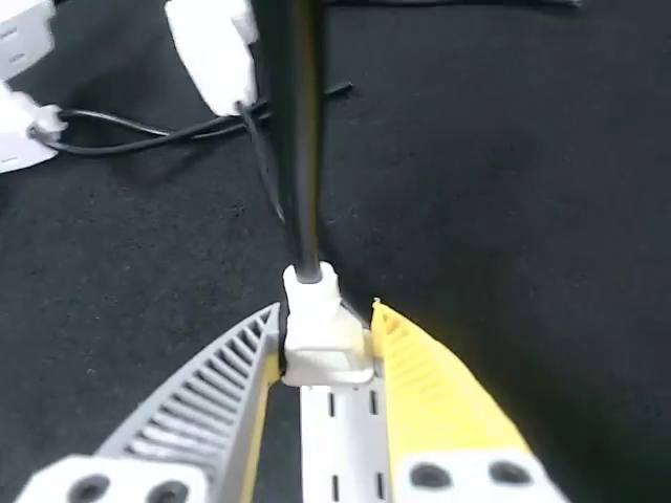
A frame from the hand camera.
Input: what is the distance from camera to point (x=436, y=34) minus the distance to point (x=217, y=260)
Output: Around 1.4 inches deeper.
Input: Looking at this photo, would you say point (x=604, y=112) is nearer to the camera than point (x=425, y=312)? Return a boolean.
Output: False
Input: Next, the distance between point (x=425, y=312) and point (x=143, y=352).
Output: I get 4.0 inches.
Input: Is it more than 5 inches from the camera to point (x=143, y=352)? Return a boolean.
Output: True
